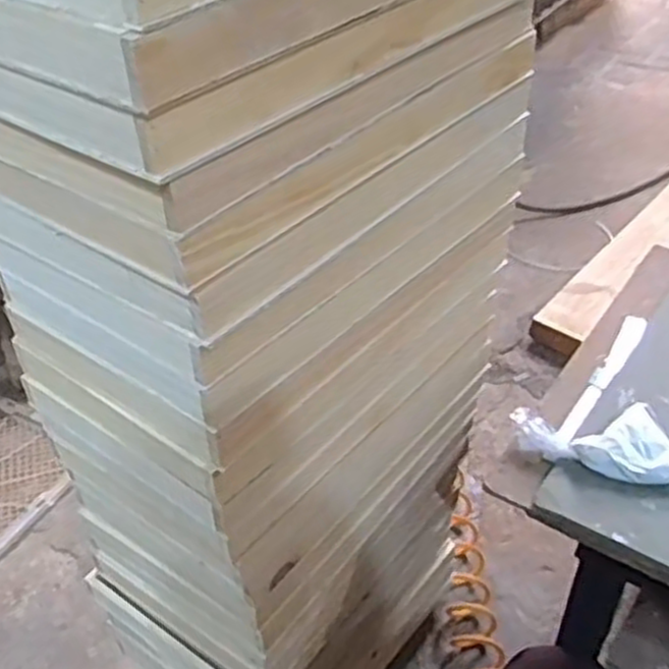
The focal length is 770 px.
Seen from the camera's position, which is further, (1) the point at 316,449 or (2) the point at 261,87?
(1) the point at 316,449

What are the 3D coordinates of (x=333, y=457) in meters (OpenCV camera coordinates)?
(-0.001, 0.105, 0.650)

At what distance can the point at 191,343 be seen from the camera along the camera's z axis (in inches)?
18.14

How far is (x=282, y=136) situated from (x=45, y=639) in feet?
3.09

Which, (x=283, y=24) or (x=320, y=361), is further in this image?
(x=320, y=361)

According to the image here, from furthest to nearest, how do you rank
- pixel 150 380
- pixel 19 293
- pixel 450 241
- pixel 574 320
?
pixel 574 320, pixel 450 241, pixel 19 293, pixel 150 380

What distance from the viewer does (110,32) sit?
36.0cm

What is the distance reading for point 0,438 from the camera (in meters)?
1.37

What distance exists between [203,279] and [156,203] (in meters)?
0.05

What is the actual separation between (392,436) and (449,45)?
0.35 metres

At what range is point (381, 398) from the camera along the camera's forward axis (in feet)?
2.22

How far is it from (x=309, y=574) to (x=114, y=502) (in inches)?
7.42

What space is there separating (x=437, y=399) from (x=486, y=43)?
0.33m

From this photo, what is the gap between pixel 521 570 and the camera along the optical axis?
3.830ft

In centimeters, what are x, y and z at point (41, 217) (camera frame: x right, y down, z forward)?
(-19.2, -7.6, 50.7)

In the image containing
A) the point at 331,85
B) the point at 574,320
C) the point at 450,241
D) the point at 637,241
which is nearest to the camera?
the point at 331,85

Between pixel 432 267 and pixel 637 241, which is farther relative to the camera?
pixel 637 241

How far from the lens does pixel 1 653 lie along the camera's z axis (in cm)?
107.5

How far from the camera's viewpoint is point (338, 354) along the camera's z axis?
23.18 inches

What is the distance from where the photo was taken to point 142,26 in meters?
0.35

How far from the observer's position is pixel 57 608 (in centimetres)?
112.7

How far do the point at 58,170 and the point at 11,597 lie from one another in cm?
90.7

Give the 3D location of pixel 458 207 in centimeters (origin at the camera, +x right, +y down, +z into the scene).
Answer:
(10.1, -10.3, 65.6)
